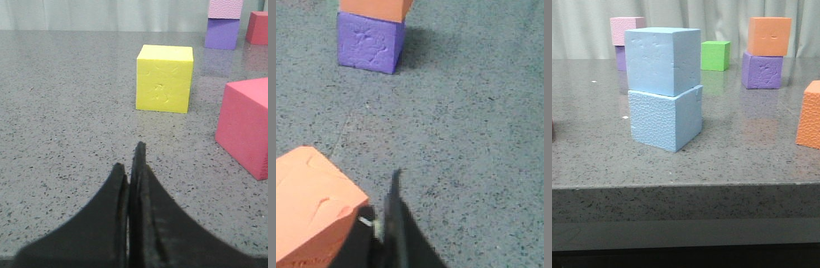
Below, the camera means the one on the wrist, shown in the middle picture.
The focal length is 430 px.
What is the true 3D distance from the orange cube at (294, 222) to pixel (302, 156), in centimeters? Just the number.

4.9

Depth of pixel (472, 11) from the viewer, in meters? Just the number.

0.553

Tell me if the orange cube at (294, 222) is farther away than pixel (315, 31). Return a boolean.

false

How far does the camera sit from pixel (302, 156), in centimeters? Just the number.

26.6

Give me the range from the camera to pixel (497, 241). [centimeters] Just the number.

30.7

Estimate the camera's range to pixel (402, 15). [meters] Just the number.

0.392

